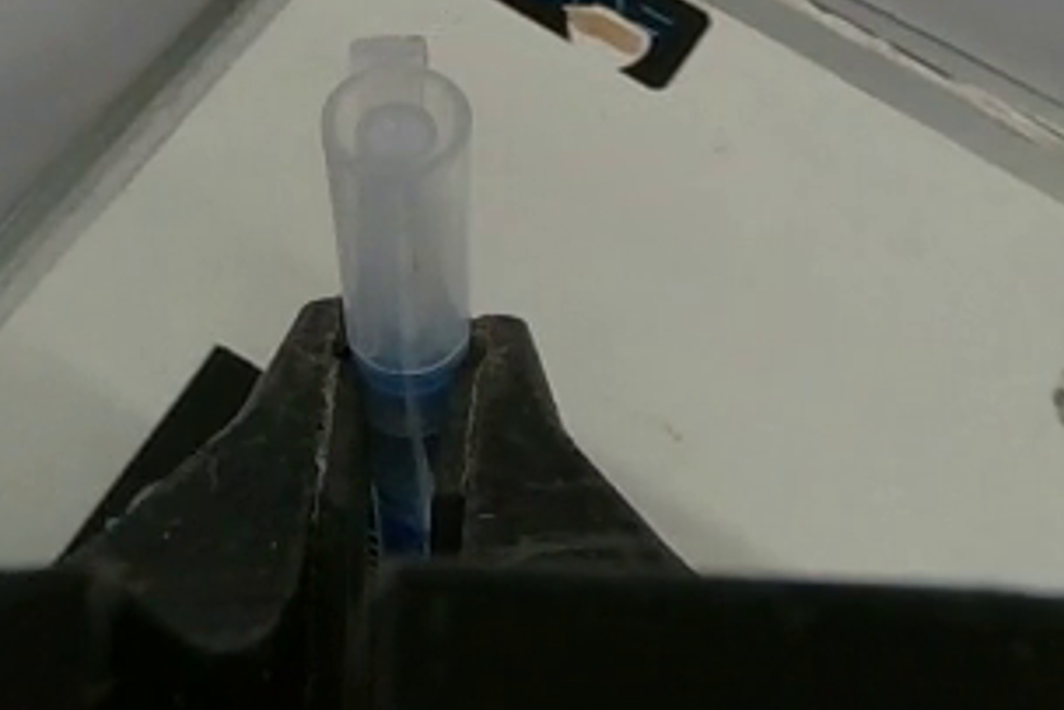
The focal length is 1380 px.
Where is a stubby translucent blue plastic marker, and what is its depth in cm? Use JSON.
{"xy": [400, 124], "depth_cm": 10.7}
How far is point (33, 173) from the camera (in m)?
0.440
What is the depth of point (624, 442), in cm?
37.6
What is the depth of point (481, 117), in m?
0.421
